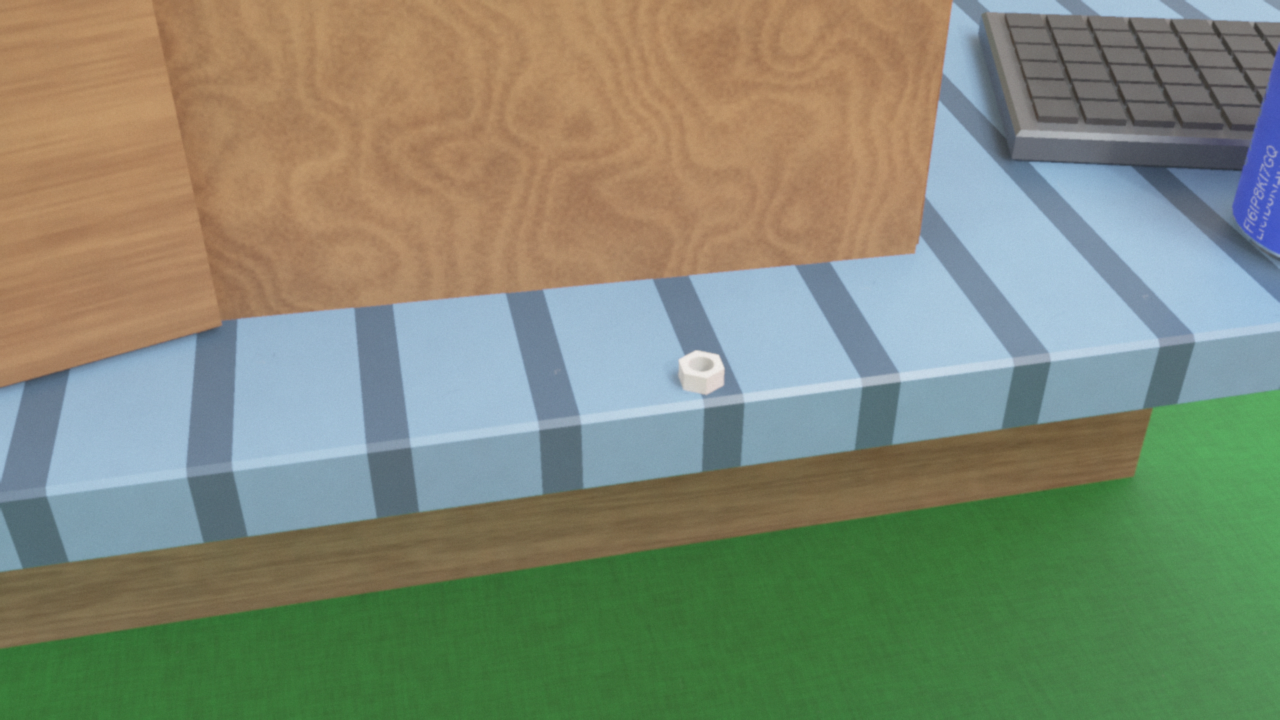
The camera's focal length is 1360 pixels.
Operator: From the camera's point of view, how much farther is the point at (1084,135) than the nut at (701,372)? Reply in plain English.
Robot: The depth offset of the point at (1084,135) relative to the nut at (701,372) is 119 mm.
Operator: Which is nearest the camera out of the point at (1032,87) and the point at (806,111)? Reply in plain English.
Robot: Of the point at (1032,87) and the point at (806,111), nearest the camera position is the point at (806,111).
Operator: Estimate the distance between the camera and the point at (85,294). Reply in plain English.
Robot: From the lens, the point at (85,294) is about 424 mm away.
Operator: How far back from the lens is the point at (153,308)? Reply in plain English.
Robot: Looking through the camera, the point at (153,308) is about 438 mm away.
Operator: From the camera, how far is the point at (270,39)? Reply in plain English.
Robot: Relative to the camera, the point at (270,39) sits at a depth of 408 mm.
Operator: Check: the point at (345,45) nearer than 300 mm to camera? (Y/N)
Robot: N
